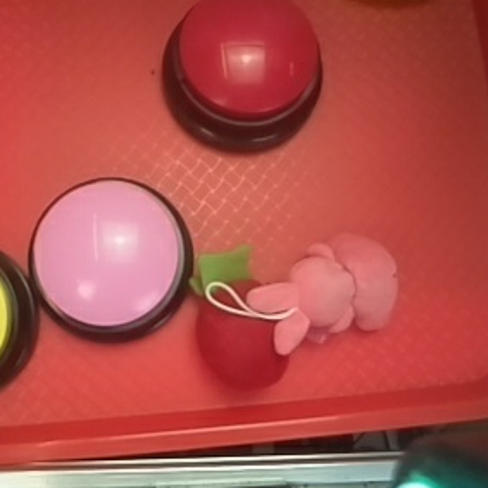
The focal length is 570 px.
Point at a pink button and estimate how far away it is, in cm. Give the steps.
Position in the image: (107, 254)
Opposite edges: (30, 258), (192, 258)
Apparent span = 192 − 30 = 162 px
Physical span ≈ 8.1 cm
Depth = focal length × physical span ÷ apparent span = 570 × 8.1 ÷ 162 = 28.5 cm
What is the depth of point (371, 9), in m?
0.324
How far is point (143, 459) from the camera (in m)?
0.295
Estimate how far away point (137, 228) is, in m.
0.277
